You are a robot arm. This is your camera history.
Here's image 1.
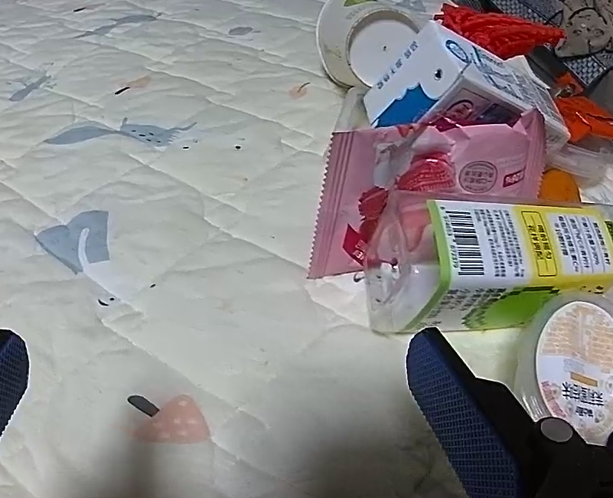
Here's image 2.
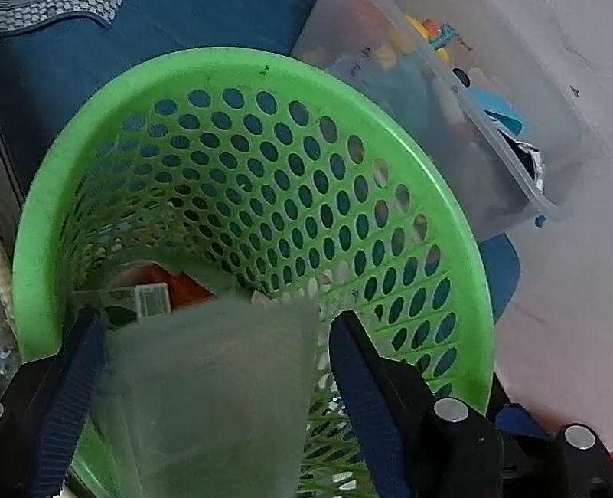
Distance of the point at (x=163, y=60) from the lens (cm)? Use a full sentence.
From the viewpoint of this photo, the point at (x=163, y=60) is 21.5 cm away.
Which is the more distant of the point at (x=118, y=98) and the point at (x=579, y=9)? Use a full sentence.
Of the two, the point at (x=118, y=98) and the point at (x=579, y=9), the farther is the point at (x=579, y=9).
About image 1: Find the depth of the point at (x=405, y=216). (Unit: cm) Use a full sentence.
The point at (x=405, y=216) is at a depth of 18.3 cm.
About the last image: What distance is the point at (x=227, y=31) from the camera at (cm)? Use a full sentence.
Measured from the camera, the point at (x=227, y=31) is 69.2 cm away.
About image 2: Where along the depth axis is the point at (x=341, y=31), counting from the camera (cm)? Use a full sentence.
The camera is separated from the point at (x=341, y=31) by 56.9 cm.
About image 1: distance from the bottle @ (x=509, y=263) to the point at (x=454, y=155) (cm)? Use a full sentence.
The Euclidean distance from the bottle @ (x=509, y=263) to the point at (x=454, y=155) measures 6.1 cm.
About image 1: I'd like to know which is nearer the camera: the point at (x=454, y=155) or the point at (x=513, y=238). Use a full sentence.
Between the point at (x=454, y=155) and the point at (x=513, y=238), the one more in the foreground is the point at (x=513, y=238).
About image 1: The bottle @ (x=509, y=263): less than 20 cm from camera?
Yes
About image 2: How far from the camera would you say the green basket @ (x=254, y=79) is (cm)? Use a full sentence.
The distance from the camera to the green basket @ (x=254, y=79) comes out to 26.2 cm.
